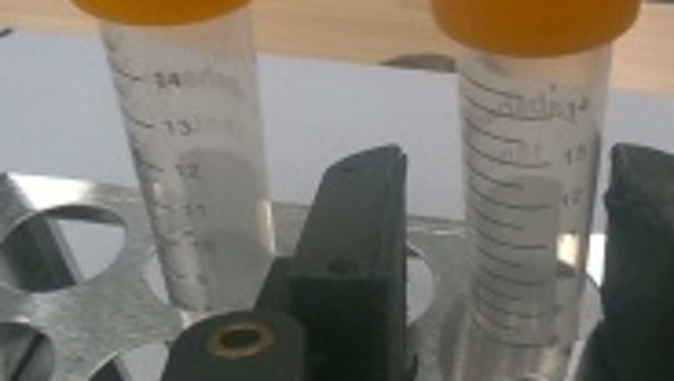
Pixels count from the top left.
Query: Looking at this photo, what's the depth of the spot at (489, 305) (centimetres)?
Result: The camera is 9.1 cm from the spot at (489, 305).
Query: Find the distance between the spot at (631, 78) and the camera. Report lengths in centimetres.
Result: Depth: 30.0 cm.
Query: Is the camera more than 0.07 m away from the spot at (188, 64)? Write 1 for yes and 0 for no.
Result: 1
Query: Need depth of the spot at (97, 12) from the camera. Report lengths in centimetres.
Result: Estimated at 8.4 cm.
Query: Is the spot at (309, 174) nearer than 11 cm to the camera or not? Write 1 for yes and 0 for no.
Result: 0
